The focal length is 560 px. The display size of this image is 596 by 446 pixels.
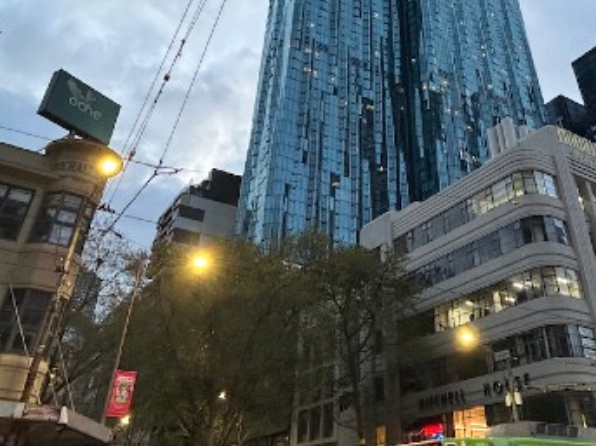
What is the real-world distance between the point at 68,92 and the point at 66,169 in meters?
3.42

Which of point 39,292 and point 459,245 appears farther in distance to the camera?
point 459,245

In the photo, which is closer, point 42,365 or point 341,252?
point 42,365

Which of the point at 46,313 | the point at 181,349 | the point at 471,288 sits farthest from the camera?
the point at 471,288

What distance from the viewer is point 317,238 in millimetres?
39239

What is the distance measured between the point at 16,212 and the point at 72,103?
4.94m

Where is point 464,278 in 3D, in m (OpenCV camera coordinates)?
(11.44, 3.79, 37.64)

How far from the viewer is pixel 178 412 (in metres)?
32.8

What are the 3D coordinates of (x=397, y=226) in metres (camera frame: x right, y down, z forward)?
(8.41, 0.29, 46.68)

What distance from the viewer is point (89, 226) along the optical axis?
22248 millimetres

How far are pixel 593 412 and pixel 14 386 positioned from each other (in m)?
27.4

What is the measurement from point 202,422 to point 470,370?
16.6 meters

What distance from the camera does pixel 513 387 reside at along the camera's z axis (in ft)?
99.1

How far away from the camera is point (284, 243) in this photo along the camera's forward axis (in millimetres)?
37683

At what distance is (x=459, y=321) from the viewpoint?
3723 cm

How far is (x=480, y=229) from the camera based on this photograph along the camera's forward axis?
3763 centimetres

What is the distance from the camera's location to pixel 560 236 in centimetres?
3377

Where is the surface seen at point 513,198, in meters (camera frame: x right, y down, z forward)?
(14.11, -1.58, 35.58)

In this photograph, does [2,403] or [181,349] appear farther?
[181,349]

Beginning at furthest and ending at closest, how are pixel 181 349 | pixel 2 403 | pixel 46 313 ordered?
pixel 181 349
pixel 46 313
pixel 2 403

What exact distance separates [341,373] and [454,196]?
1715 centimetres

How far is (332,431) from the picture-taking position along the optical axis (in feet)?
155

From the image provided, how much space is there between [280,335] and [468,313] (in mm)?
12614
